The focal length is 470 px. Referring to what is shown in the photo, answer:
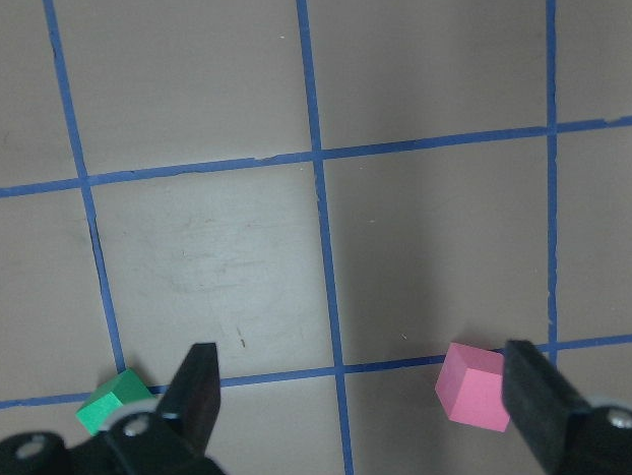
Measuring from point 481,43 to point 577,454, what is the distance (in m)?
0.443

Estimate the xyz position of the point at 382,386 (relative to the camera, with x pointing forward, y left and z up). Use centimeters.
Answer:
(51.7, -7.3, -16.3)

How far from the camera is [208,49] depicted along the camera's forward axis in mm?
453

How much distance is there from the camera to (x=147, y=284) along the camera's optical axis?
495 millimetres

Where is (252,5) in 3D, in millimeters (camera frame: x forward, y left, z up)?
(446, 60, 220)

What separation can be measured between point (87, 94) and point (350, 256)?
0.304 metres

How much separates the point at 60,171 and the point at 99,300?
137 mm

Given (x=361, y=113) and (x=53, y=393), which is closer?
(x=361, y=113)

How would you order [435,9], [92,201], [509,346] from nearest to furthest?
[509,346], [435,9], [92,201]

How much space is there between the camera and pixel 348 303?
50.0 centimetres

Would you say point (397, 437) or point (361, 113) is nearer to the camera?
point (361, 113)

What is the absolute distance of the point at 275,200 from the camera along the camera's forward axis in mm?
480

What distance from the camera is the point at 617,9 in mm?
451

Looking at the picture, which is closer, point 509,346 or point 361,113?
point 509,346

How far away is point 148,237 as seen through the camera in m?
0.486

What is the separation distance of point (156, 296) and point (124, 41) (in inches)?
10.01

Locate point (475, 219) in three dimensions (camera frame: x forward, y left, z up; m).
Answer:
(0.485, -0.164, 0.019)

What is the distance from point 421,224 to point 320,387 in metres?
0.208

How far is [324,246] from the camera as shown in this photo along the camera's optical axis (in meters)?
0.489

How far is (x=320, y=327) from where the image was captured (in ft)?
1.656

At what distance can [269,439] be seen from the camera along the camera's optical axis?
0.528 meters

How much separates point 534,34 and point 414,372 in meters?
0.366

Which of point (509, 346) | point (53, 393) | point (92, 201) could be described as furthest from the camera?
point (53, 393)
